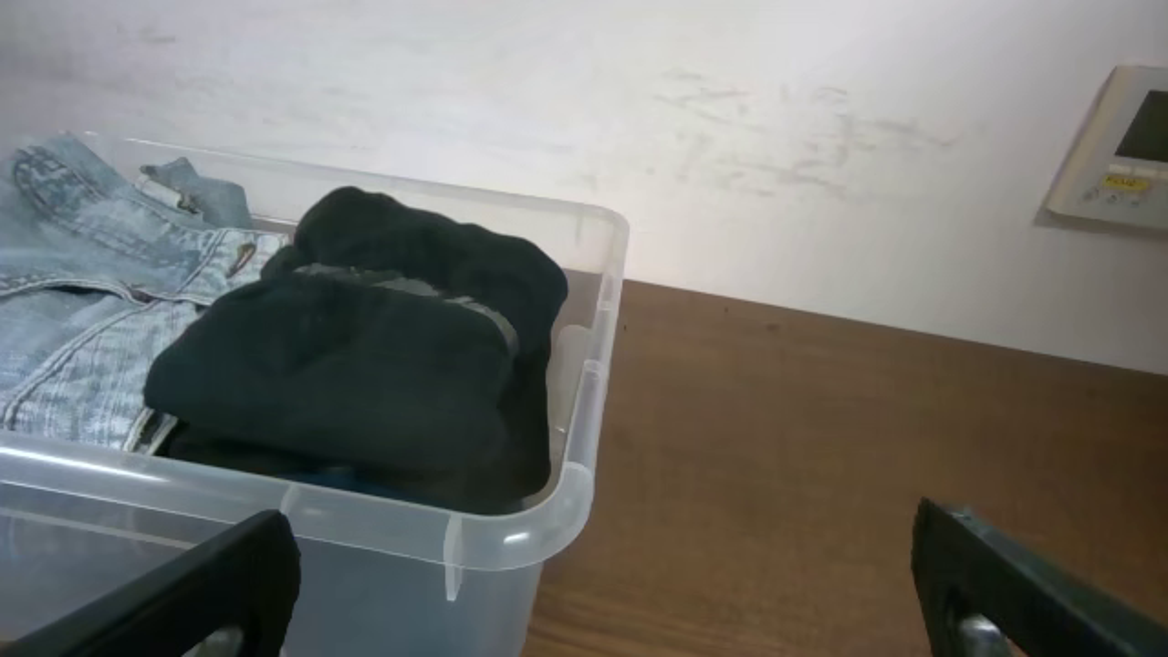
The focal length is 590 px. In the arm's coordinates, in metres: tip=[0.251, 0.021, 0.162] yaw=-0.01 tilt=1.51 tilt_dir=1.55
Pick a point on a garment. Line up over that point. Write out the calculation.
Garment: at (362, 365)
Spot straight below the gripper: below the picture
Offset right in the picture ~ -0.067 m
Offset up in the picture ~ 0.098 m
Picture right, in the arm's axes = (cos(yaw), sin(yaw)) = (cos(-0.01), sin(-0.01)) = (1.000, -0.010)
Picture up, in the arm's axes = (-sin(yaw), cos(yaw)) = (0.010, 1.000)
Move = offset right * picture right + offset up * picture up = -0.067 * (1.000, -0.010) + 0.098 * (0.010, 1.000) = (-0.066, 0.099) m
New position = tip + move = (0.251, 0.021) + (-0.066, 0.099) = (0.185, 0.120) m
Distance to move = sqrt((-0.066)**2 + 0.099**2) = 0.119 m
Lined up before moving (within 0.02 m)? 0.119 >= 0.02, so no
